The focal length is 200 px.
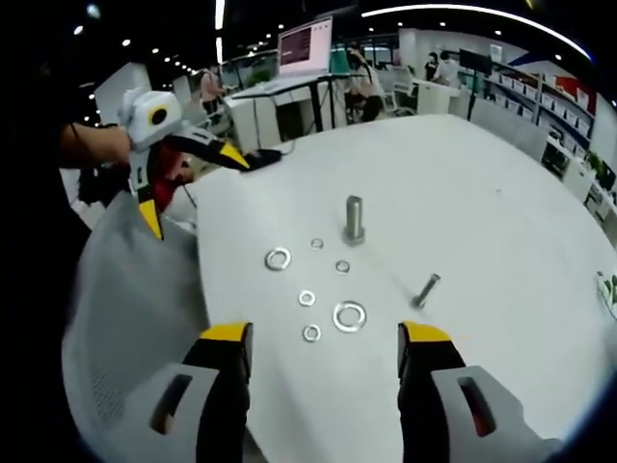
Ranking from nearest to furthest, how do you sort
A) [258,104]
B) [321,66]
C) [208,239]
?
[208,239] → [321,66] → [258,104]

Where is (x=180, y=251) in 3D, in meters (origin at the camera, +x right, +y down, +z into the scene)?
(-0.225, 0.025, 0.290)

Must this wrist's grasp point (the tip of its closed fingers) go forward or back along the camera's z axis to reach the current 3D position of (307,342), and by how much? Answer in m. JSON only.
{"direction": "forward", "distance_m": 0.063}

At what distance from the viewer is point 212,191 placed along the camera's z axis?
422 millimetres

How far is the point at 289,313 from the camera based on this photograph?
213 millimetres

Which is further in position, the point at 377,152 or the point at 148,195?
the point at 377,152

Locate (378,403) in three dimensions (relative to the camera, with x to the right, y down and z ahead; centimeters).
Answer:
(5.8, 15.4, 13.5)

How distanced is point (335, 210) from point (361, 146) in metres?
0.26

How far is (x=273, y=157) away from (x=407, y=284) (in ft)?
1.30

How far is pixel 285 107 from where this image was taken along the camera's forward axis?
73.86 inches

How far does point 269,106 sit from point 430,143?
67.05 inches

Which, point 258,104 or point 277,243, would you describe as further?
point 258,104

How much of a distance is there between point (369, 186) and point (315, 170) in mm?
125

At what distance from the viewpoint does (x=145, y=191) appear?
17.3 centimetres

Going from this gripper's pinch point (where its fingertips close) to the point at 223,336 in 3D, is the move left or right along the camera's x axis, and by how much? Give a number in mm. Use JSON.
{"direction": "left", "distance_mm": 49}

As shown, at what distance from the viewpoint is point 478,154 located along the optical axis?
1.392 feet

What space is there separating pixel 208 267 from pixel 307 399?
222 mm

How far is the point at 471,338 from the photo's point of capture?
0.505ft

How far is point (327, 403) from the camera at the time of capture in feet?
0.47

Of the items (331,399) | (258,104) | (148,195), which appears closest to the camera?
(331,399)

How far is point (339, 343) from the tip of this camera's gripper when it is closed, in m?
0.08

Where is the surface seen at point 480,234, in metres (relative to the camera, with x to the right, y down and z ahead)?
(0.259, -0.002, 0.244)

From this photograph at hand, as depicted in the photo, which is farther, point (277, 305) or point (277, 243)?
point (277, 243)

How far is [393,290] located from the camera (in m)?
0.21

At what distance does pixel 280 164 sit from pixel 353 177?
18.1 centimetres

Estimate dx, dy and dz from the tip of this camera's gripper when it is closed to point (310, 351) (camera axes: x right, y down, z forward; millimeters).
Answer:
(-8, 53, 56)

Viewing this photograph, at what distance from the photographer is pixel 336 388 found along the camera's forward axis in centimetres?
15.2
